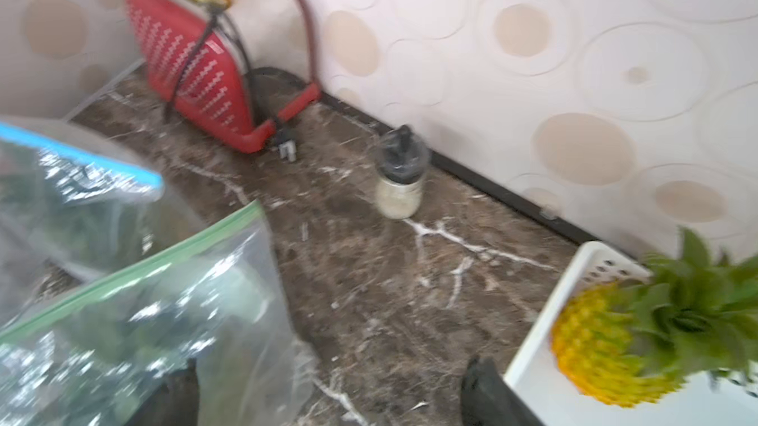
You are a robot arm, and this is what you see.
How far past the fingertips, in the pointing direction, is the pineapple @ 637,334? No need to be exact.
approximately 6 inches
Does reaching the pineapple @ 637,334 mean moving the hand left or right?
right
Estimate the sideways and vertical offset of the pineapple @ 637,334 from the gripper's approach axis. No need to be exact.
right: 10 inches / down: 6 inches
